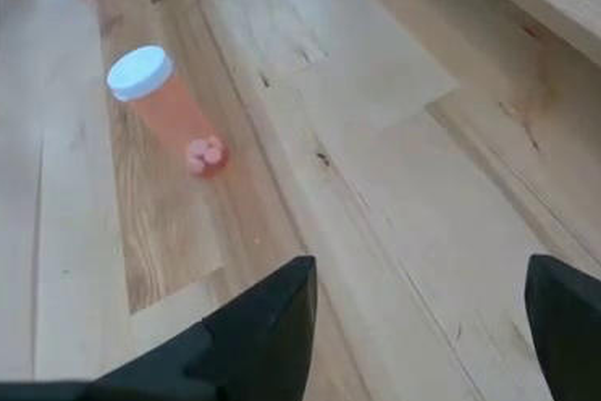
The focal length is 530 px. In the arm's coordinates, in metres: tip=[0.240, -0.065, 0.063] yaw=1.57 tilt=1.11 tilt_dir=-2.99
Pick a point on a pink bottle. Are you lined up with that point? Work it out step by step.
Pink bottle: pixel (146, 83)
Where the gripper would land if lowered straight down: (478, 397)
Gap right in the picture ≈ -0.113 m
Gap up in the picture ≈ 0.115 m
Picture right, in the arm's axes = (cos(yaw), sin(yaw)) = (cos(1.57), sin(1.57)) = (0.001, 1.000)
Picture up, in the arm's axes = (-sin(yaw), cos(yaw)) = (-1.000, 0.001)
Move = gap right × picture right + gap up × picture up = -0.113 × (0.001, 1.000) + 0.115 × (-1.000, 0.001) = (-0.115, -0.113) m
New position = tip + move = (0.240, -0.065) + (-0.115, -0.113) = (0.125, -0.178) m
Length of the move = √((-0.115)² + (-0.113)²) = 0.161 m
Lined up (within 0.02 m)? 0.161 ≥ 0.02, so no
